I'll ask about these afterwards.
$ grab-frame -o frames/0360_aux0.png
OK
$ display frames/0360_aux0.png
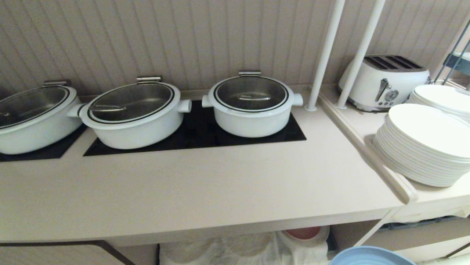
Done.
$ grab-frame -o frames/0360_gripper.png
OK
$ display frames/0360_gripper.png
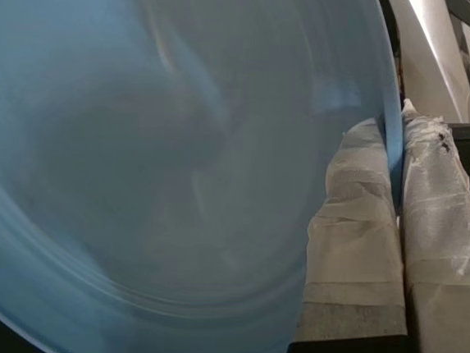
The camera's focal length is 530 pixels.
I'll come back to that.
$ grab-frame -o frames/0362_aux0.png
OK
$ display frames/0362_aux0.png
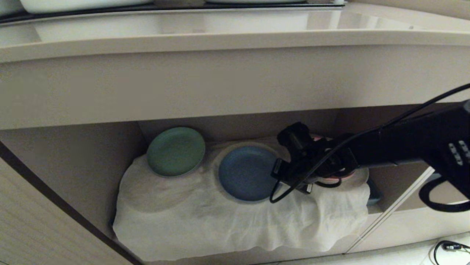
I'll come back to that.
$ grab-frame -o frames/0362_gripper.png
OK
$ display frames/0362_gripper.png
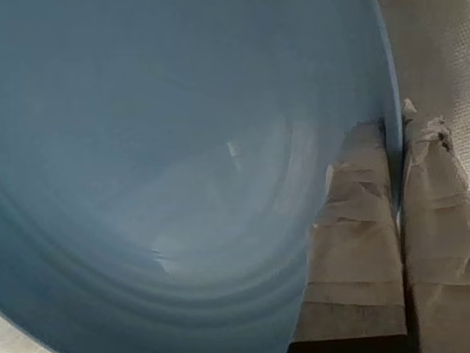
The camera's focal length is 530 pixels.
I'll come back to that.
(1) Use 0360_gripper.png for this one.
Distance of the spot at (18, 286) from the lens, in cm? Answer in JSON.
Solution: {"answer_cm": 21.0}
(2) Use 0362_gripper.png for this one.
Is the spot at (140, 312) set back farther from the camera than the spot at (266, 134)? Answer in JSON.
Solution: {"answer": true}
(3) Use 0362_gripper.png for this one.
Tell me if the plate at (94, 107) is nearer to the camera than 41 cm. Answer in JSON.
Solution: {"answer": true}
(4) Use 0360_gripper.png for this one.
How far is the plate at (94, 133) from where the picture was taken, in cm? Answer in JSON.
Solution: {"answer_cm": 20.7}
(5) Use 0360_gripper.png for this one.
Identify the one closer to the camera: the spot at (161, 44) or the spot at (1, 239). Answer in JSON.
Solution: {"answer": "spot at (161, 44)"}
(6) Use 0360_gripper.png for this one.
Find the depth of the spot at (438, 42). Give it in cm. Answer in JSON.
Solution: {"answer_cm": 79.3}
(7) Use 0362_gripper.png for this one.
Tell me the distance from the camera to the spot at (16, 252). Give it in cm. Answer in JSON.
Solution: {"answer_cm": 21.5}
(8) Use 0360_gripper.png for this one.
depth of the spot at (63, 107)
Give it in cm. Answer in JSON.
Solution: {"answer_cm": 20.6}
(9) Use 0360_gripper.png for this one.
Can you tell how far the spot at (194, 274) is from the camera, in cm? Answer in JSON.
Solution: {"answer_cm": 20.3}
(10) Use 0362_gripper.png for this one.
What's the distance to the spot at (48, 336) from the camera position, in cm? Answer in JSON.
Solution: {"answer_cm": 20.7}
